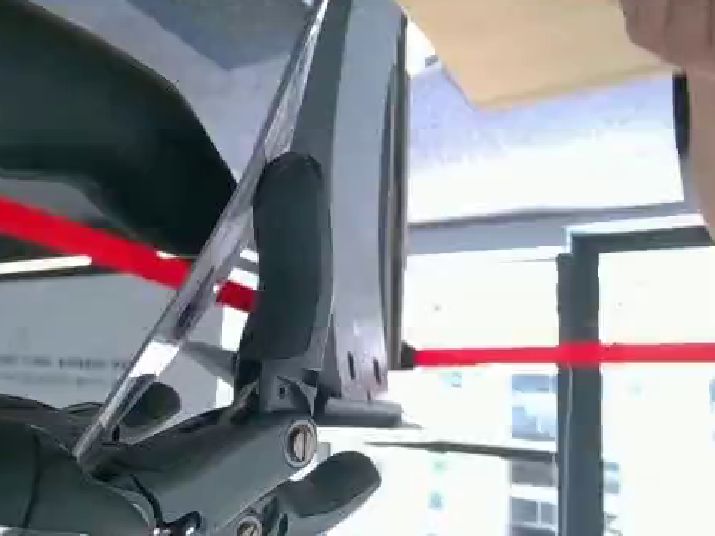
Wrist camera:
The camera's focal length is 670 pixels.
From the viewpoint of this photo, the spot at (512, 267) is 3.60 metres away.
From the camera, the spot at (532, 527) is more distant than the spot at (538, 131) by 0.83 metres.
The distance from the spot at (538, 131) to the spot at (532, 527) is 1.86 metres.
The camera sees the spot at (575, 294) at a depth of 3.34 metres.
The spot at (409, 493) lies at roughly 3.44 metres from the camera.
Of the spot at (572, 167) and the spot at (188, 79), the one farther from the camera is the spot at (572, 167).
